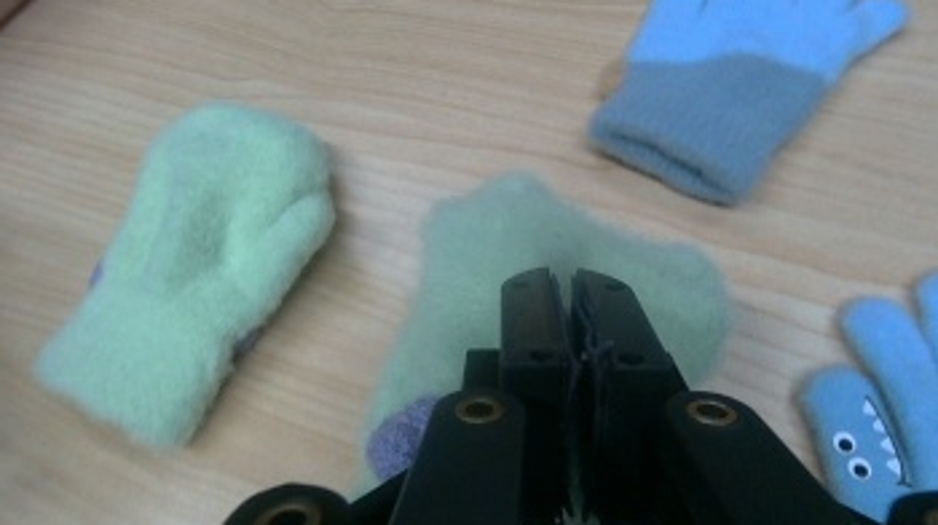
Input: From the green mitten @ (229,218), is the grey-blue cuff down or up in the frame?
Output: up
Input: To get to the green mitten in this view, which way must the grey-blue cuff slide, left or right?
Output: left
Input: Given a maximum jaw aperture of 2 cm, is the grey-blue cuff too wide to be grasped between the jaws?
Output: yes
